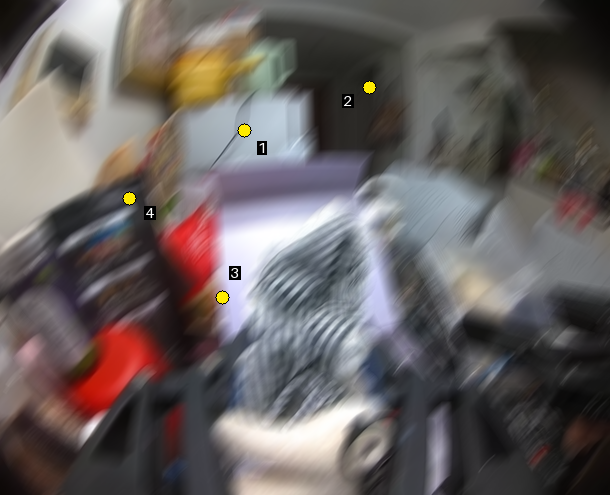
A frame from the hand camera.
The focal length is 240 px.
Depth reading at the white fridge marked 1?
0.763 m
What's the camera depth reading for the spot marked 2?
2.347 m
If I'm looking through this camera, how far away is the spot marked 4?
0.188 m
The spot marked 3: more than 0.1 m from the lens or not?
yes
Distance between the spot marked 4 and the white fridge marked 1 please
0.710 m
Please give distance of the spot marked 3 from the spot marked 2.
3.199 m
